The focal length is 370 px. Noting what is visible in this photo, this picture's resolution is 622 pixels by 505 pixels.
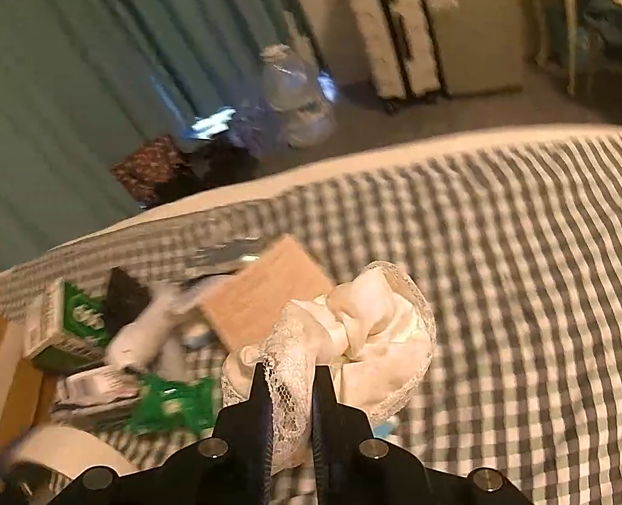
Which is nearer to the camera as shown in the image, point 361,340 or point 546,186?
point 361,340

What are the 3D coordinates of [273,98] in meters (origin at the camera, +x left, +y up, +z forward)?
(0.142, 0.619, 1.405)

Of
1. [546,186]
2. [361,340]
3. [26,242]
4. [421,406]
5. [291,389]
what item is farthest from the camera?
[26,242]

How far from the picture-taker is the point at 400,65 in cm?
136.7

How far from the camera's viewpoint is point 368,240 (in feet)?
1.128

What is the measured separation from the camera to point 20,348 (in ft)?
1.078

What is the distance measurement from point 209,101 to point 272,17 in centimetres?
63.2

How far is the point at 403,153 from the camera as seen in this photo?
40.6cm

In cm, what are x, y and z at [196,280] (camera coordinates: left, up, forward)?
(11.2, -2.7, 35.3)

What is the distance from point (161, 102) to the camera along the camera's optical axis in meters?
1.848

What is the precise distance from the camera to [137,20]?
60.62 inches

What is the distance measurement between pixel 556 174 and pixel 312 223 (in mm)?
263

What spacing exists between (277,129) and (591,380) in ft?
4.912

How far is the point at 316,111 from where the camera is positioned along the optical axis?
4.750 ft

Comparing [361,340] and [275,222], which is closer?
[361,340]

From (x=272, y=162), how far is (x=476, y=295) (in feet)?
4.551

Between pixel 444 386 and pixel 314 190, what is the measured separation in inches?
9.52

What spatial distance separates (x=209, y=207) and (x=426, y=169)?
27.0cm

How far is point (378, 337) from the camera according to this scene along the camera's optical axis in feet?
0.439

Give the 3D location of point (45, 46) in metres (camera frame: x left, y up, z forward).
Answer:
(1.078, 0.888, 1.082)

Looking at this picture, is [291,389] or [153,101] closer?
[291,389]

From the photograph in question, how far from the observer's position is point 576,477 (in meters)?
0.169

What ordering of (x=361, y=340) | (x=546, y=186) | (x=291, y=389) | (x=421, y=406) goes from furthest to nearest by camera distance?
(x=546, y=186)
(x=421, y=406)
(x=361, y=340)
(x=291, y=389)
